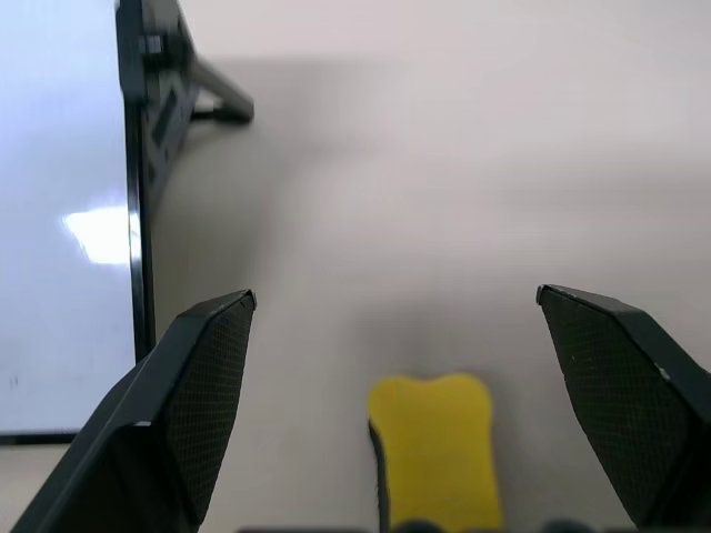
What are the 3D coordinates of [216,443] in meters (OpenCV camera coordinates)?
(-0.023, 0.031, 0.076)

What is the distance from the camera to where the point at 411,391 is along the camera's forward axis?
0.140 m

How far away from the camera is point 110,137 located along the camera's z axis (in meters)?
0.143

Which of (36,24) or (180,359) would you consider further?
(36,24)

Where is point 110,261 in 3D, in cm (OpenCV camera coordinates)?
(-7.7, -0.1, 13.9)

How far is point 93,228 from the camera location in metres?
0.141

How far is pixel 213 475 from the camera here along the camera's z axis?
7.5 cm

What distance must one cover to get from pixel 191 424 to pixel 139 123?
11.3cm

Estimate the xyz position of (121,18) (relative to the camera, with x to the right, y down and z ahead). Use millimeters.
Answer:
(-72, -77, 136)

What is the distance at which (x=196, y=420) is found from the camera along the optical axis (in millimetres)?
68

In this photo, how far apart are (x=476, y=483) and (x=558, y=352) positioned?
0.055m

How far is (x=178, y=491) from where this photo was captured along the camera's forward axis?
0.212 feet

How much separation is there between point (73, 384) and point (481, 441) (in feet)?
0.420

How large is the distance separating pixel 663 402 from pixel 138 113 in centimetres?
15.6

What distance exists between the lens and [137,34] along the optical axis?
13.6cm

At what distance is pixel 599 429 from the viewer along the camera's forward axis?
0.261 feet

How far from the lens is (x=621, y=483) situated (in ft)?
0.237

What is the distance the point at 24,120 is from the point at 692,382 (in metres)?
0.189

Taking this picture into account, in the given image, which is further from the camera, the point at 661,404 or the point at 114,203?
the point at 114,203

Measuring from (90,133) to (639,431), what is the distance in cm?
16.6

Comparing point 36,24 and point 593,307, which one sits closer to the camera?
point 593,307
